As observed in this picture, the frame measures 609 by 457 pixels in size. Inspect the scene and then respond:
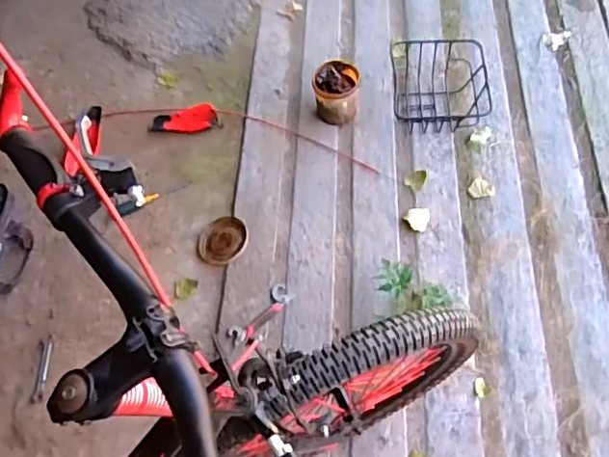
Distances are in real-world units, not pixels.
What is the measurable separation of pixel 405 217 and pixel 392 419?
18.53 inches

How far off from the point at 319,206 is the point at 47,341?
723 mm

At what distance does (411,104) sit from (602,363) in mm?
782

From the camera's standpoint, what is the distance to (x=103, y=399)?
43.4 cm

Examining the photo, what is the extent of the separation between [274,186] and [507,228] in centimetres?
57.7

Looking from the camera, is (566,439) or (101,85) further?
(101,85)

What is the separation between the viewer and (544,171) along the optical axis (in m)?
1.42

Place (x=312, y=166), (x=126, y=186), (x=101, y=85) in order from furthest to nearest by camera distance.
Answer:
(x=101, y=85) → (x=312, y=166) → (x=126, y=186)

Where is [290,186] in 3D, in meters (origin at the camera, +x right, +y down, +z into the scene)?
(-0.036, -0.107, 1.449)

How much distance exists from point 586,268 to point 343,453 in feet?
2.23

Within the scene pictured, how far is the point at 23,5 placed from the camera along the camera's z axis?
6.099 feet

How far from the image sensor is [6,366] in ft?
4.34

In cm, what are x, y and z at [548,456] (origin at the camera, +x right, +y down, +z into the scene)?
(46.6, 43.5, 108.6)

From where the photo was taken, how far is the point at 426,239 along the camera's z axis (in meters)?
1.34

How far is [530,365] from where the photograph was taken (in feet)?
3.88

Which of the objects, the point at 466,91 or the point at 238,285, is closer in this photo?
the point at 238,285

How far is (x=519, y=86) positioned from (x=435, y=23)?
0.30 meters

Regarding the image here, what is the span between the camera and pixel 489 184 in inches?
55.06

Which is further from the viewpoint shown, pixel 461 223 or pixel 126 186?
pixel 461 223

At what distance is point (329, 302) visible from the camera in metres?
1.30

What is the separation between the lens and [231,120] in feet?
5.10

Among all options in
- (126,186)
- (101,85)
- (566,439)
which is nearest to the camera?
(126,186)

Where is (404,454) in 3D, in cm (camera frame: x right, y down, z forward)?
(19.9, 45.0, 113.3)
